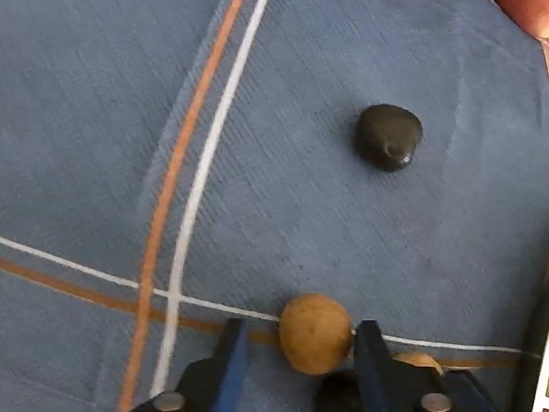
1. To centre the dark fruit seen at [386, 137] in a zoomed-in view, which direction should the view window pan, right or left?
Right
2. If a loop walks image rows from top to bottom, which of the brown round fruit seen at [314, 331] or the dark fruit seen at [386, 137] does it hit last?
The brown round fruit
